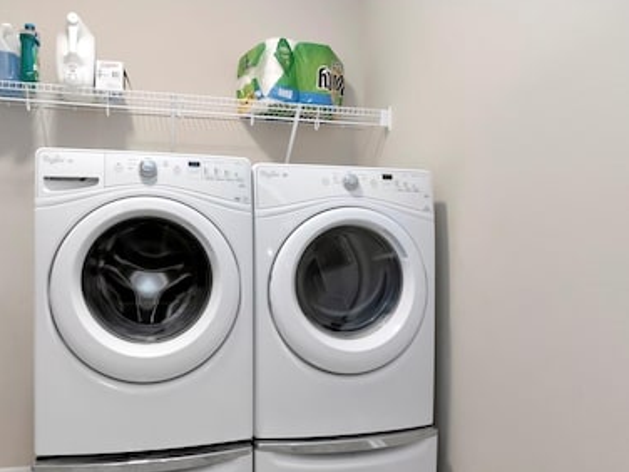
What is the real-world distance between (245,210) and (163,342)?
41 centimetres

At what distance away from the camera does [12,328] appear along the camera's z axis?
1.75 metres

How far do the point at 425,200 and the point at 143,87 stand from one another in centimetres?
119

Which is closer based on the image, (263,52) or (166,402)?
(166,402)

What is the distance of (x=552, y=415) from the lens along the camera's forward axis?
3.89ft

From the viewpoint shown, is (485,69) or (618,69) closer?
(618,69)

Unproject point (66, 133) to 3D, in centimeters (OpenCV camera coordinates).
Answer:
(-94, -38, 187)

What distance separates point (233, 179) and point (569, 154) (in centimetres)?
81

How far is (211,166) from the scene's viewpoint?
136 cm

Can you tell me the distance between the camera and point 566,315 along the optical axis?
1.17 metres

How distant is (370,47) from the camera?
7.28 ft

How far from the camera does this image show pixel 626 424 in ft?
3.32

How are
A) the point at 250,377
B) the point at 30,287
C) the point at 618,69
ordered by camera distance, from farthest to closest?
the point at 30,287, the point at 250,377, the point at 618,69

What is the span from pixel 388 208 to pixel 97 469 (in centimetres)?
104

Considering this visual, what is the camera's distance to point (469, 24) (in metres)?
1.55

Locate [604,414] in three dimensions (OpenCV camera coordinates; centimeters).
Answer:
(59, 37, 106)

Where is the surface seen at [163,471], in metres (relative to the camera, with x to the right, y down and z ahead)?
(-0.38, 0.59, 1.21)

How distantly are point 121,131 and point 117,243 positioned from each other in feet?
2.47

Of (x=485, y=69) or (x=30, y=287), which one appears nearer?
(x=485, y=69)

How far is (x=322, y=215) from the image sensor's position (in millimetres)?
1424

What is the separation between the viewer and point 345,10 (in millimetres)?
2298

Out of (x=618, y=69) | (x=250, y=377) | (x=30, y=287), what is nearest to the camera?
(x=618, y=69)

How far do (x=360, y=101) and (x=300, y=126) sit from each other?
314 millimetres
